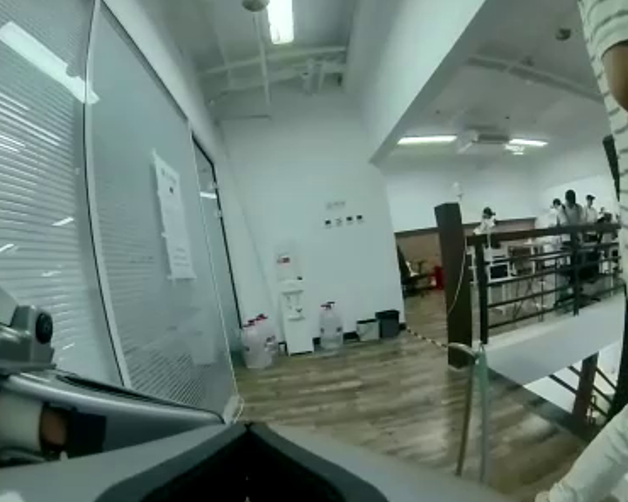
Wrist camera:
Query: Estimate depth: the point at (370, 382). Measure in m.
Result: 1.93
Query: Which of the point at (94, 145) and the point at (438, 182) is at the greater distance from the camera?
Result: point at (438, 182)
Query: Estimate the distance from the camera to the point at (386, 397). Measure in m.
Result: 1.65
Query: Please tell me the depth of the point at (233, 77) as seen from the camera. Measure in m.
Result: 2.79
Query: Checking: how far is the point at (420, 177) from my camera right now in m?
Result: 5.92
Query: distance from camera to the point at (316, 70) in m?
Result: 3.01
